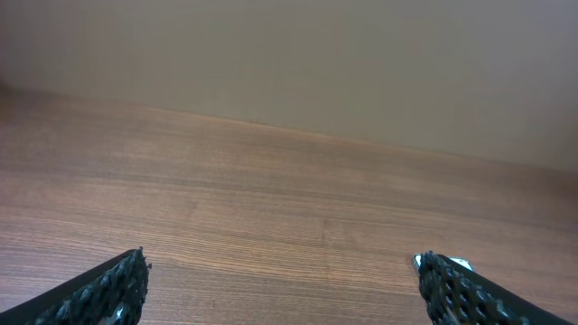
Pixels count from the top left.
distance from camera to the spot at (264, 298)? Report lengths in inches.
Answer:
The camera is 10.7 inches from the spot at (264, 298).
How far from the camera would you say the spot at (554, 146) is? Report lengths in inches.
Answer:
25.8 inches, roughly.
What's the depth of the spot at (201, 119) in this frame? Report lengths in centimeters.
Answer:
The spot at (201, 119) sits about 58.2 centimeters away.
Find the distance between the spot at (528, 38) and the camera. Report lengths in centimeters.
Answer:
53.8 centimeters or so.
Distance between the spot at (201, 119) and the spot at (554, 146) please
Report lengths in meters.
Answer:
About 0.776 meters.
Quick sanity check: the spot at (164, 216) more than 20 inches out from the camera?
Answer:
nope
